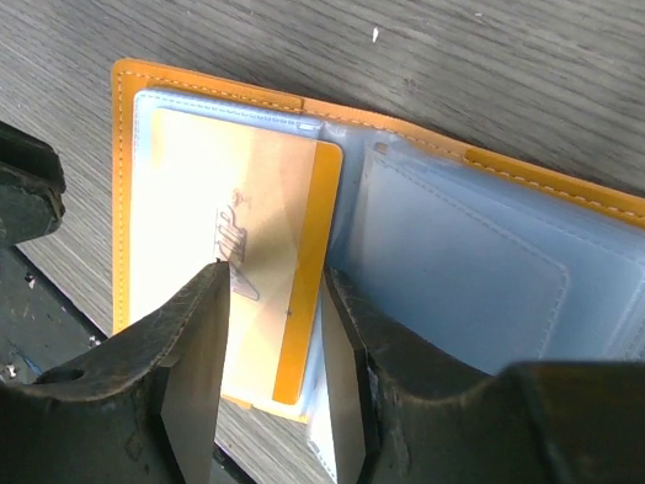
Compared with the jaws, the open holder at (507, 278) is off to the right.
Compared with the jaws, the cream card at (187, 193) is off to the left.
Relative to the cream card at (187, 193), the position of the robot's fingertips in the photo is lower.
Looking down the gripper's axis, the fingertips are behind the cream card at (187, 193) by 2.4 centimeters.
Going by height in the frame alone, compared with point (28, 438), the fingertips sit higher.
